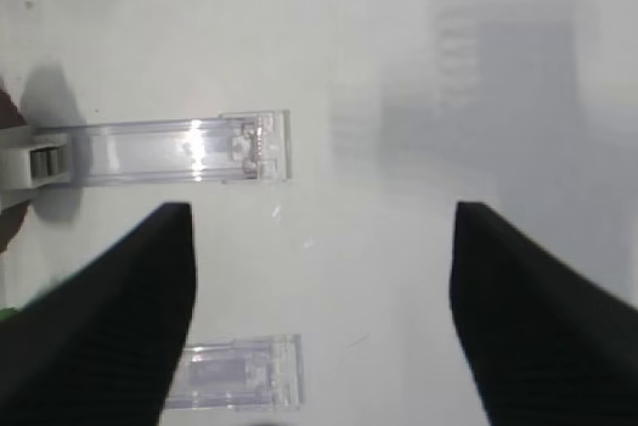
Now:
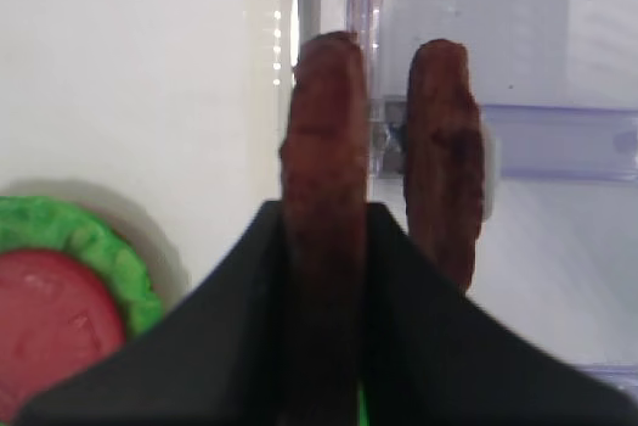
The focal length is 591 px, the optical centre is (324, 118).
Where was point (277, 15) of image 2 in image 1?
out of view
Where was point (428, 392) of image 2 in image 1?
on the gripper
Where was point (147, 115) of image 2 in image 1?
out of view
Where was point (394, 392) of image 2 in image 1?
on the gripper
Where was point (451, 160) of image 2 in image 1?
out of view
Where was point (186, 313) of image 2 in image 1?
on the gripper
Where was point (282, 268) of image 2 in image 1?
on the gripper
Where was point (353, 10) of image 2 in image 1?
out of view
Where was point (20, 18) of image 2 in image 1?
out of view
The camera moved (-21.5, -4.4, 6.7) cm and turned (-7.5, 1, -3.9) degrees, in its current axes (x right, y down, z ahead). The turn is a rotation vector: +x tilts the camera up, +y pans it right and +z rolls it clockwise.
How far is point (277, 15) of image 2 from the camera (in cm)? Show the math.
Match in image 1: out of view, so can't triangulate
Depth by eye ≈ 26.1 cm
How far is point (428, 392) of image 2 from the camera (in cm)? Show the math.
Match in image 1: it moves with the camera, so can't triangulate
Depth by eye ≈ 5.7 cm
